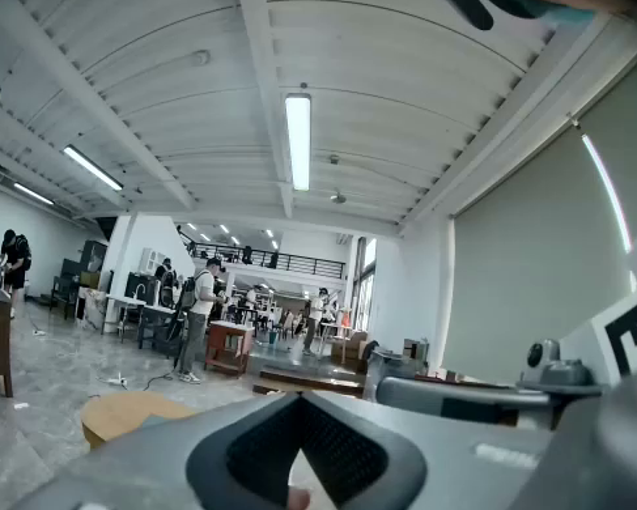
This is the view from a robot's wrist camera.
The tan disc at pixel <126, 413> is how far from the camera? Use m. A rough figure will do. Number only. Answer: 0.45
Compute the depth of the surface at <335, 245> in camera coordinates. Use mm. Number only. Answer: 5319
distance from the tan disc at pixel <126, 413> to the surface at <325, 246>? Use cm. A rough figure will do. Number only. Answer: 502
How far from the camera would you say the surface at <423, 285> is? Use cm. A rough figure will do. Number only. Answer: 229
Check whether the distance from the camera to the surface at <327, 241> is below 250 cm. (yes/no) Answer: no
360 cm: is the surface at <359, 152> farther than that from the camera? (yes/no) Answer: no
